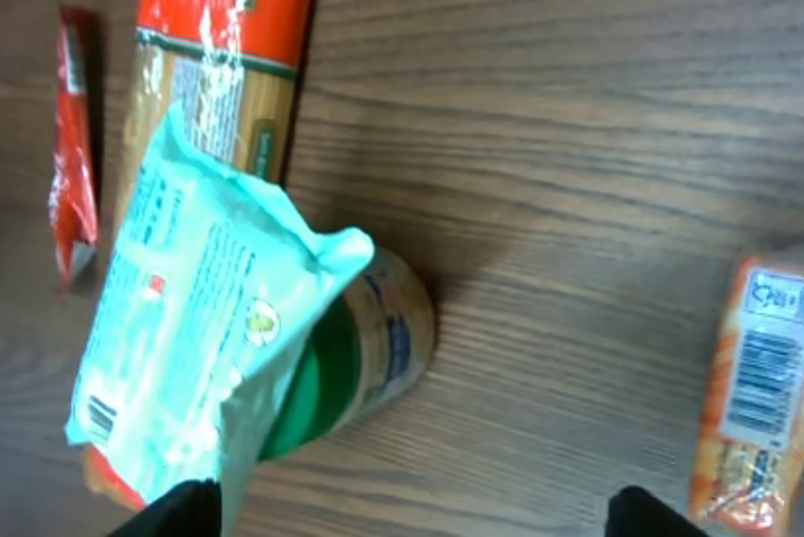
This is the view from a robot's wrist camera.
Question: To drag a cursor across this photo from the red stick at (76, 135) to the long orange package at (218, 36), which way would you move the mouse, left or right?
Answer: right

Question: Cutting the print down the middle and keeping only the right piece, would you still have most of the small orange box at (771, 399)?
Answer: yes

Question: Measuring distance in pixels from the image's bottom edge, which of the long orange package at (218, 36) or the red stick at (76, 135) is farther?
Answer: the long orange package

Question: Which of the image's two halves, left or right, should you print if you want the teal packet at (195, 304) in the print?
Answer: left

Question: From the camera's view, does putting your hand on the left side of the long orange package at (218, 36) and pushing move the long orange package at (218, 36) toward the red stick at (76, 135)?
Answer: no

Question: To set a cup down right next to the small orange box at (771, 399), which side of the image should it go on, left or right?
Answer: right

